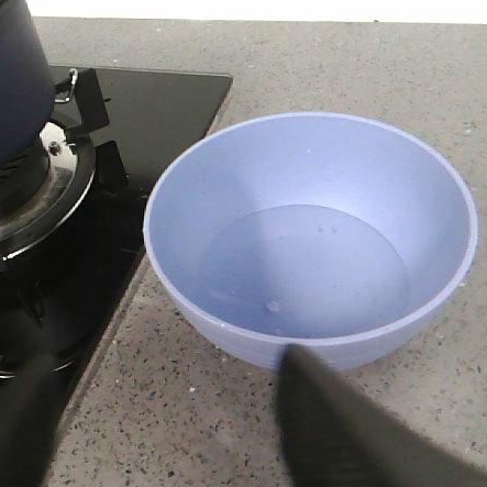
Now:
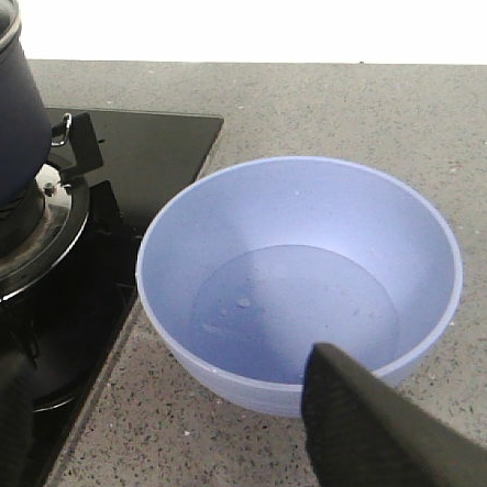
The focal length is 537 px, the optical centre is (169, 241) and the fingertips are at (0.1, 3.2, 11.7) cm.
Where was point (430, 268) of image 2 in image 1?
[444, 228]
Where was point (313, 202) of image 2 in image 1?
[325, 161]
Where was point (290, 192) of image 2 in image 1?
[301, 151]
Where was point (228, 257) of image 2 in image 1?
[236, 216]
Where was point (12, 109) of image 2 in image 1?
[14, 63]
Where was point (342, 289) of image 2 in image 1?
[352, 249]
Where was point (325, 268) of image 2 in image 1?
[335, 228]
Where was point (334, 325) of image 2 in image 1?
[343, 285]
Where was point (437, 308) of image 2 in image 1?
[449, 268]
